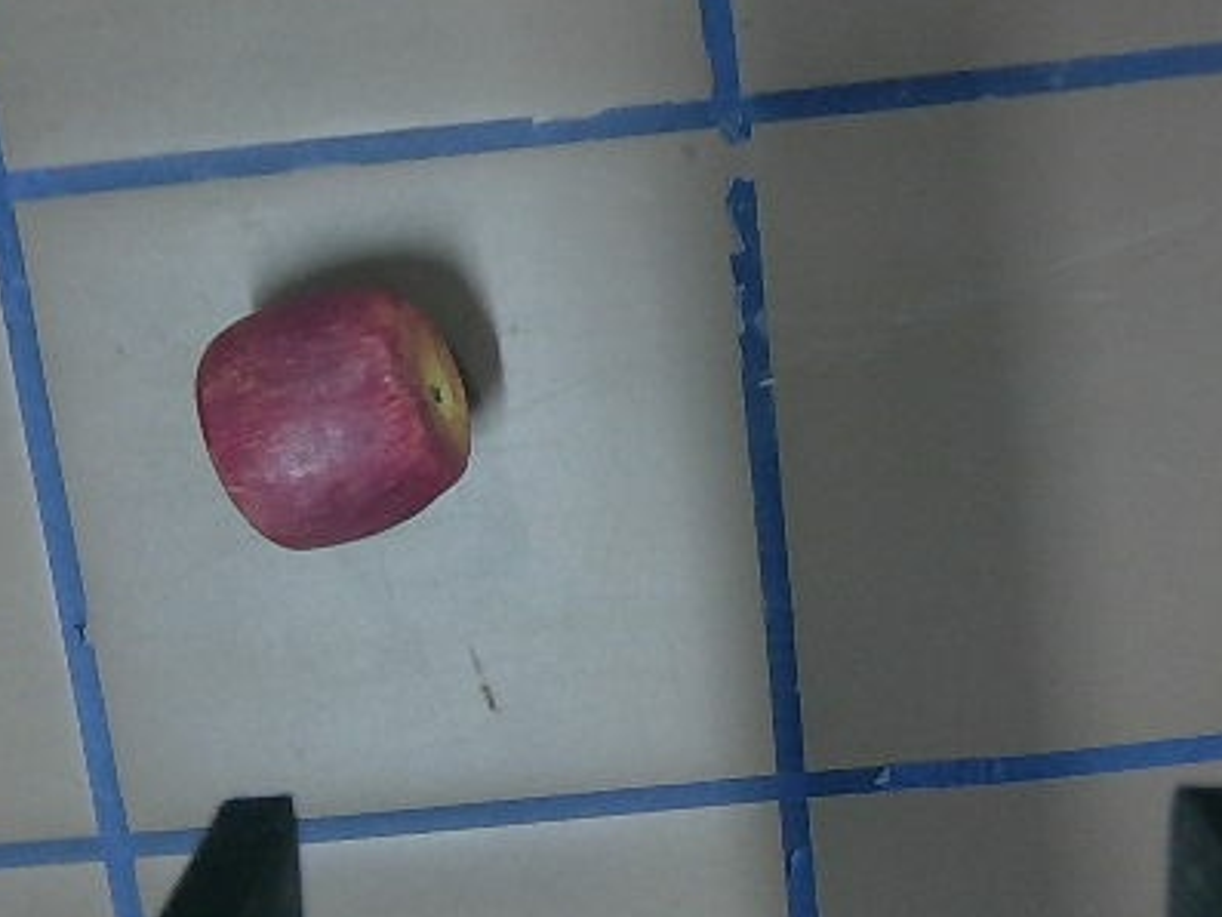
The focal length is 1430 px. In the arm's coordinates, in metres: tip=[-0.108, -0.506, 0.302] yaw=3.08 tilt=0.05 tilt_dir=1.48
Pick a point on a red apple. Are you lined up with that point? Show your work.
Red apple: at (330, 395)
Spot straight below the gripper: (660, 330)
Offset right in the image ~ -0.096 m
Offset up in the image ~ -0.006 m
Image right, in the arm's axes = (cos(yaw), sin(yaw)) = (cos(3.08), sin(3.08)) = (-0.998, 0.062)
Image up, in the arm's axes = (-sin(yaw), cos(yaw)) = (-0.062, -0.998)
Move = offset right * image right + offset up * image up = -0.096 * (-0.998, 0.062) + (-0.006) * (-0.062, -0.998) = (0.096, 0.000) m
Target = tip + move = (-0.108, -0.506) + (0.096, 0.000) = (-0.012, -0.506) m
Distance to move = sqrt(0.096**2 + 0.000**2) = 0.096 m
Lined up (within 0.02 m)? 0.096 >= 0.02, so no
